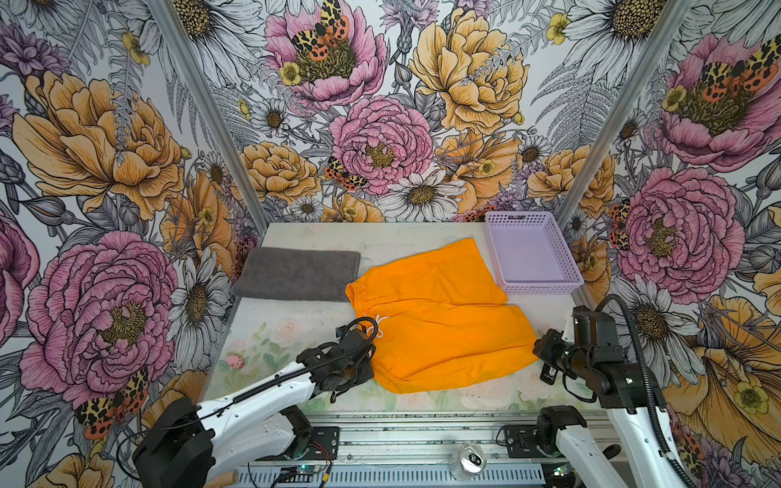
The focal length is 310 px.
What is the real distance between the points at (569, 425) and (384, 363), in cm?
46.0
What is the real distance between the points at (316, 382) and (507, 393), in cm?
53.7
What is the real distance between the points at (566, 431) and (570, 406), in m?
0.074
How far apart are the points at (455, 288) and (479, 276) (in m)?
0.105
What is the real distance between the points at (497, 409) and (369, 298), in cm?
48.1
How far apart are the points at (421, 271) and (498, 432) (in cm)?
52.2
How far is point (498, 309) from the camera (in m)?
0.927
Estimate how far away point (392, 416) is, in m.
0.821
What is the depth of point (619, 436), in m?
0.473
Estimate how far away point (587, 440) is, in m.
0.616
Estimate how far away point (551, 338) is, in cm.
64.7
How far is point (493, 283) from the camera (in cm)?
105.7
